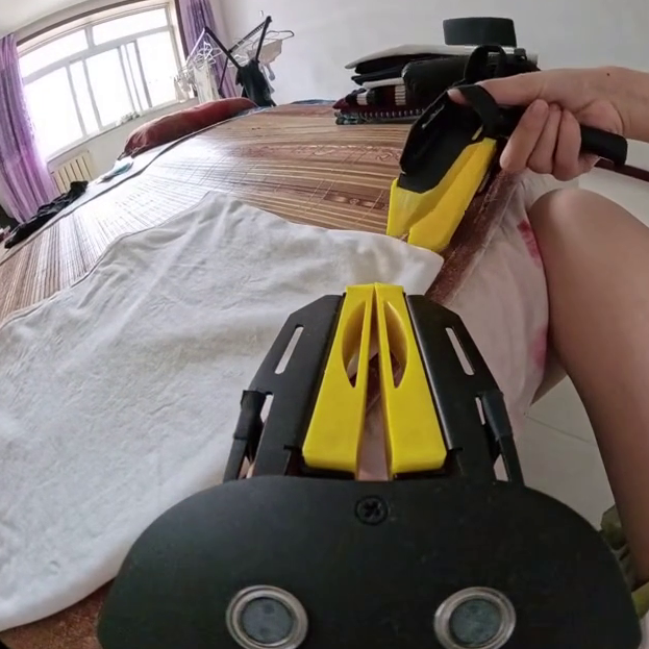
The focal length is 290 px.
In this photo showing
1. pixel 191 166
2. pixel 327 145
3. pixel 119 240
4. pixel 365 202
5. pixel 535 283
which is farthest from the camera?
pixel 191 166

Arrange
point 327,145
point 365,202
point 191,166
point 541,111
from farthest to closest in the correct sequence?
1. point 191,166
2. point 327,145
3. point 365,202
4. point 541,111

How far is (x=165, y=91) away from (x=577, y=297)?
4.81m

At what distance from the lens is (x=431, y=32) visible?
1.59m

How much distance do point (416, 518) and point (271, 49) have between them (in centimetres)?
345.2

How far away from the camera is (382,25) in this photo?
1769 millimetres

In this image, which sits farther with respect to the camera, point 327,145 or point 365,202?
point 327,145

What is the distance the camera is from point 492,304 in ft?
0.74

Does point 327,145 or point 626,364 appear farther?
point 327,145

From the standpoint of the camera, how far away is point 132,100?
9.054ft

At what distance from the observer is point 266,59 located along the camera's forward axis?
220.0cm

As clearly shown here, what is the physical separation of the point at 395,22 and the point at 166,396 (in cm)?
316.9

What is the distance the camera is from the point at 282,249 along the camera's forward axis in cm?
30.2

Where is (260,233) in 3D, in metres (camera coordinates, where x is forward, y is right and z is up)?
(0.341, -0.078, 0.106)

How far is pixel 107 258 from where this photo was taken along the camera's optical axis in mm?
409

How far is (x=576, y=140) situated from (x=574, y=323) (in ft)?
0.61

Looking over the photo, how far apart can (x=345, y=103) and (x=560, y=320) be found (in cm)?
67.8

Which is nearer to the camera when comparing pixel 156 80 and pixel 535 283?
pixel 535 283

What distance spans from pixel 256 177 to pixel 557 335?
0.55 metres

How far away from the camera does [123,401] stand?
0.696 ft

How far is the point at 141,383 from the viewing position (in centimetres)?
22.1

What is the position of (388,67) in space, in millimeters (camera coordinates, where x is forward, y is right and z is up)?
(521, 131, 611)

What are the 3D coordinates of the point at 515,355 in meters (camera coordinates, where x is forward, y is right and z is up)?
(0.238, 0.175, -0.034)
